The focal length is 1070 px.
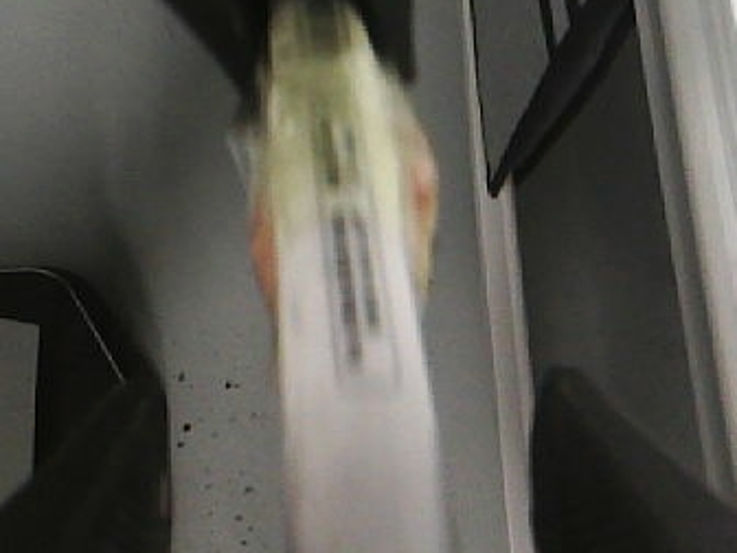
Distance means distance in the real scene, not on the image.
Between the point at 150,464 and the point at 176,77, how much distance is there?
3.660 feet

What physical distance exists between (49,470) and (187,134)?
1085mm

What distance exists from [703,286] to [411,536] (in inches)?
8.24

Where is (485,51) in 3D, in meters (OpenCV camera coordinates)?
(0.074, -0.141, 0.664)

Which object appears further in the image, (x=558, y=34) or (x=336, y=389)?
(x=558, y=34)

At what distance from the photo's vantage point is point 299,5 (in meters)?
0.140

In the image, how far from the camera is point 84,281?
1.022 metres

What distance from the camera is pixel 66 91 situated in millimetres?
1167

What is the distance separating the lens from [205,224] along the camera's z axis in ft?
3.663

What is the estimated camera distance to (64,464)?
9.5 cm

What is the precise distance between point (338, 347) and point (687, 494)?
33 millimetres

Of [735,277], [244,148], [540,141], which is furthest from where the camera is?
[540,141]

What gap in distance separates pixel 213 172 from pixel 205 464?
30.1 cm

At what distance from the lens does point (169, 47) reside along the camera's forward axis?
1185mm

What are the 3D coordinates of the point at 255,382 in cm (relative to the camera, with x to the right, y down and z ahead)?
(-11.1, 10.4, 107.3)

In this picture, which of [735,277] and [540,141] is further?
[540,141]

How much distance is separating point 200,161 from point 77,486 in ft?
3.513

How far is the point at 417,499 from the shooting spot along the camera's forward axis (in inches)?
3.62

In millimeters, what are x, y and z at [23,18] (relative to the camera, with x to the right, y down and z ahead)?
(-392, -292, 1196)

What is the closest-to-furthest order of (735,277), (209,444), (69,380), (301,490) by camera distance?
(301,490) < (735,277) < (69,380) < (209,444)

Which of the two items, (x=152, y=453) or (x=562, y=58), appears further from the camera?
(x=562, y=58)

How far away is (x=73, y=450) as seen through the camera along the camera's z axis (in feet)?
0.315

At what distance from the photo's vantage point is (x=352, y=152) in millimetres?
119
